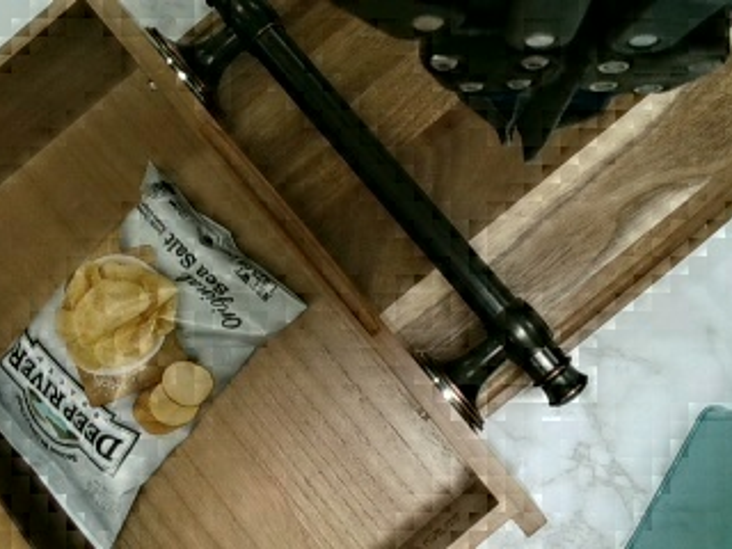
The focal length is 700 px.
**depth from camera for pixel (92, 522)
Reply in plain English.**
Roughly 38.9 centimetres.

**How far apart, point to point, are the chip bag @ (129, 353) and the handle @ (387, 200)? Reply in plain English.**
Approximately 16.2 centimetres.

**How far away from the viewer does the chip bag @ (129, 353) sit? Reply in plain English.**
Maybe 38.3 centimetres.

